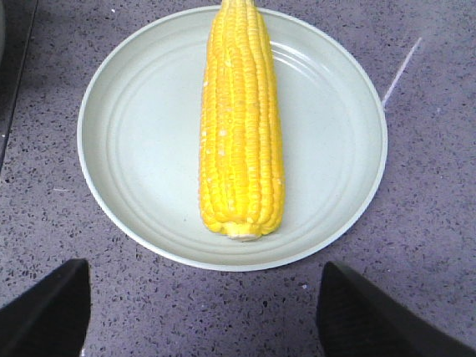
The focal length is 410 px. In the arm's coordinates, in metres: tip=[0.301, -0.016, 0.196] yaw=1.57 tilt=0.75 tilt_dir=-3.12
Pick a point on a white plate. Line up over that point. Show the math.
White plate: pixel (139, 117)
Going straight down, the gripper lands at: (206, 321)
Error right in the picture ≈ -0.050 m
Error up in the picture ≈ 0.133 m
Picture right, in the arm's axes = (cos(yaw), sin(yaw)) = (cos(1.57), sin(1.57)) = (0.001, 1.000)
Picture up, in the arm's axes = (-sin(yaw), cos(yaw)) = (-1.000, 0.001)
Move = error right * picture right + error up * picture up = -0.050 * (0.001, 1.000) + 0.133 * (-1.000, 0.001) = (-0.133, -0.050) m
Target = tip + move = (0.301, -0.016) + (-0.133, -0.050) = (0.168, -0.066) m
Length of the move = sqrt((-0.133)^2 + (-0.050)^2) = 0.142 m
Lined up before moving (within 0.02 m)? 0.142 >= 0.02, so no
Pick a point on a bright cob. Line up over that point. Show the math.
Bright cob: pixel (240, 150)
Going straight down, the gripper lands at: (206, 321)
Error right in the picture ≈ 0.017 m
Error up in the picture ≈ 0.088 m
Picture right, in the arm's axes = (cos(yaw), sin(yaw)) = (cos(1.57), sin(1.57)) = (0.001, 1.000)
Picture up, in the arm's axes = (-sin(yaw), cos(yaw)) = (-1.000, 0.001)
Move = error right * picture right + error up * picture up = 0.017 * (0.001, 1.000) + 0.088 * (-1.000, 0.001) = (-0.088, 0.017) m
Target = tip + move = (0.301, -0.016) + (-0.088, 0.017) = (0.213, 0.001) m
Length of the move = sqrt((-0.088)^2 + 0.017^2) = 0.090 m
Lined up before moving (within 0.02 m)? 0.090 >= 0.02, so no
